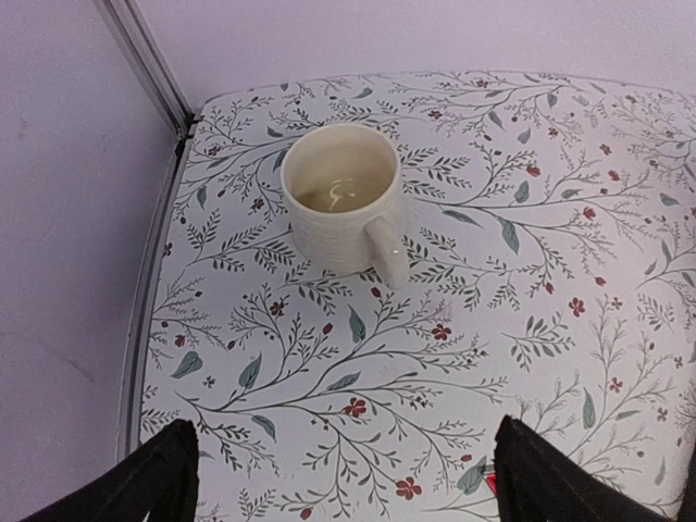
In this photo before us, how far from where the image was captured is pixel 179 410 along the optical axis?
10.97 inches

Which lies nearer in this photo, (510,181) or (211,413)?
(211,413)

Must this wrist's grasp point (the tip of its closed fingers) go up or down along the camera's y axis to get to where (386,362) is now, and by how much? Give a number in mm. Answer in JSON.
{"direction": "down", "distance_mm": 32}

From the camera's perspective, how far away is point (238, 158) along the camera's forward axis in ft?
1.30

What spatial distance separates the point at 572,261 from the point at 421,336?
161 millimetres

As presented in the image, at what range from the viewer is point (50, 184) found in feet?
0.84

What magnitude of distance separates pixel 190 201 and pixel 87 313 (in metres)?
0.16

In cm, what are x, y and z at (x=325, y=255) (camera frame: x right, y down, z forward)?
(-1.5, -0.1, 29.5)

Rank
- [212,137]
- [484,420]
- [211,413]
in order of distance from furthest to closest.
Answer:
[212,137] → [211,413] → [484,420]

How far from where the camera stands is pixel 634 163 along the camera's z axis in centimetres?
34.0

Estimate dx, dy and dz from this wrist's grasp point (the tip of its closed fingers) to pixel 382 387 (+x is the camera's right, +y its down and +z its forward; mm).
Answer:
(29, 49, 180)

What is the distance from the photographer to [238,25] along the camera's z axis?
14.39 inches

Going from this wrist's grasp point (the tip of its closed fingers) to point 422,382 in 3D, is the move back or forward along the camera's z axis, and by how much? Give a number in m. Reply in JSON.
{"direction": "forward", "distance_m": 0.178}

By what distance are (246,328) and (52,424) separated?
0.672 feet

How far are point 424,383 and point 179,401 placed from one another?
0.21 m

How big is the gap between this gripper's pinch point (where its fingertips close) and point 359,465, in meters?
0.19

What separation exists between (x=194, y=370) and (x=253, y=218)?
15.5cm

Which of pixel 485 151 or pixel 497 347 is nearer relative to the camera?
pixel 497 347

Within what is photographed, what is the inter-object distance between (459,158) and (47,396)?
1.491 feet

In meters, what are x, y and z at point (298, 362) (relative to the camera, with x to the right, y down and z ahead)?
(-0.037, 0.086, 0.289)

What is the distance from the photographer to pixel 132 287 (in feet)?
1.24

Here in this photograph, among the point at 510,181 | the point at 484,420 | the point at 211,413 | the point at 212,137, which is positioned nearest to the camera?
the point at 484,420

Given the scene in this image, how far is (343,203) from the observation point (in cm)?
33.1

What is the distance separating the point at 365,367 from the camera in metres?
0.28

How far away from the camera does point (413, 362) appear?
10.99 inches

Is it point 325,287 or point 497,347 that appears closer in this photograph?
point 497,347

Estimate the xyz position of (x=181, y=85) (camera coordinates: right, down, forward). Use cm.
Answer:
(-22.1, -23.1, 43.2)
